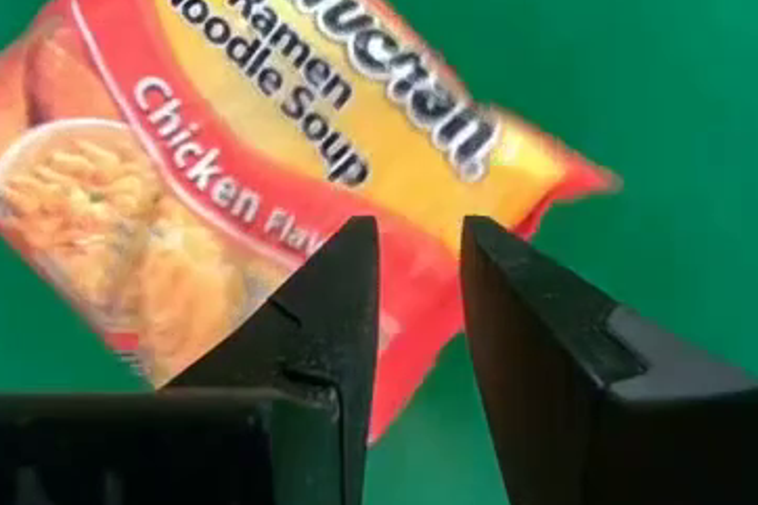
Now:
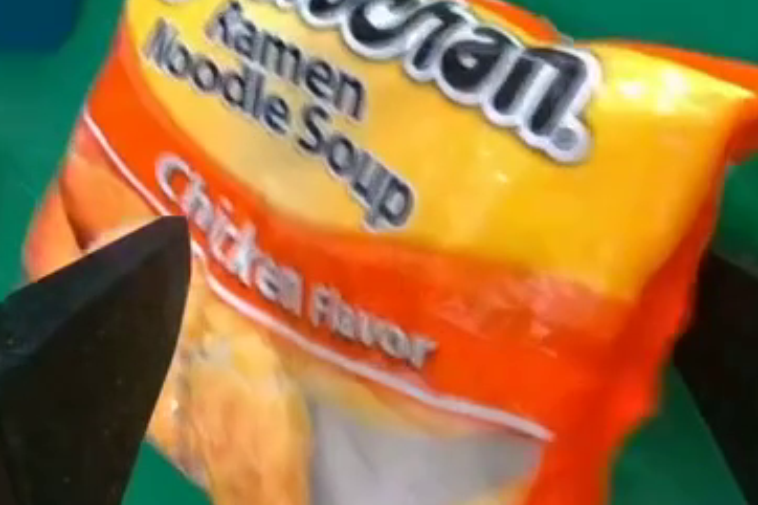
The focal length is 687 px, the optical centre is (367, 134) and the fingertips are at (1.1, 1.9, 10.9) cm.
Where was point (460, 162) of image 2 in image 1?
[405, 161]
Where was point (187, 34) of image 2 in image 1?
out of view
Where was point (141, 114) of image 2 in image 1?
[140, 36]
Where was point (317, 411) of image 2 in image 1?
[253, 291]
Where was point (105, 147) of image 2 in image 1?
[92, 50]
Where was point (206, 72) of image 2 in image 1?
[218, 28]
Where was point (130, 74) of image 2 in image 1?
[139, 1]
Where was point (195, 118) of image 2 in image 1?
[192, 57]
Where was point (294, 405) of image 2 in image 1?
[231, 284]
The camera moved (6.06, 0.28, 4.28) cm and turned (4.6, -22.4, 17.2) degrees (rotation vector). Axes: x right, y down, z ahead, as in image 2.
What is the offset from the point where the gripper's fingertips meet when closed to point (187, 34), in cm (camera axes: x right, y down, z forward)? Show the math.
Match in image 1: out of view, so can't triangulate
Estimated depth ≈ 12.5 cm
Right of the camera = (x - centre x) × depth / focal length = (187 - 367) × 12.5 / 687 = -3.3 cm
Down from the camera = (y - centre y) × depth / focal length = (34 - 134) × 12.5 / 687 = -1.8 cm
From the fingertips = (right, down, depth) - fingertips = (-3.3, -1.8, 12.5) - (1.1, 1.9, 10.9) = (-4.4, -3.7, 1.6) cm
Between the fingers? no
